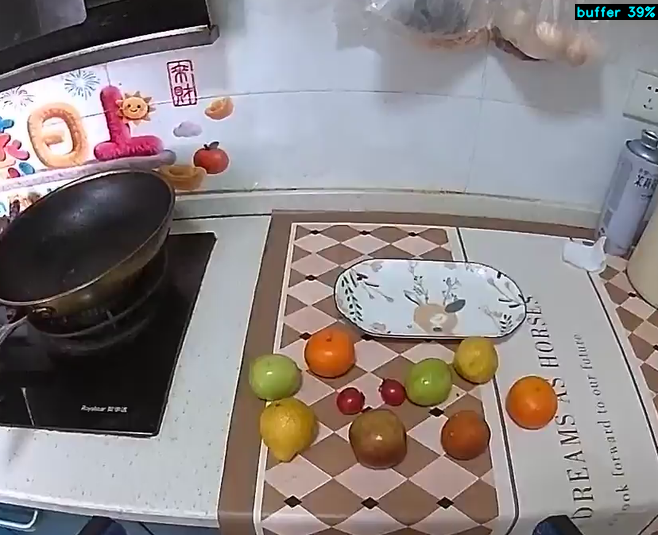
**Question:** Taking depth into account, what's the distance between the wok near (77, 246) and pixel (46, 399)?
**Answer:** 25.9 centimeters

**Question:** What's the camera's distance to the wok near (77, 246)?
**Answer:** 72.2 centimeters

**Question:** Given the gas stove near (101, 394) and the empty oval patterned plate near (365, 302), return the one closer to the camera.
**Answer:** The gas stove

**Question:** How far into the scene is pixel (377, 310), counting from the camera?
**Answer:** 68.3 centimeters

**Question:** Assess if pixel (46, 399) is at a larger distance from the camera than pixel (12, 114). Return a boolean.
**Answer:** False

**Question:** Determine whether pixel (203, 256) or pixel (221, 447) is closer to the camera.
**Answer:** Pixel (221, 447)

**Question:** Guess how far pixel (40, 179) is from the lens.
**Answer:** 82.8 centimeters

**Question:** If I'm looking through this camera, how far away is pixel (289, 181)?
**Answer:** 85.9 centimeters

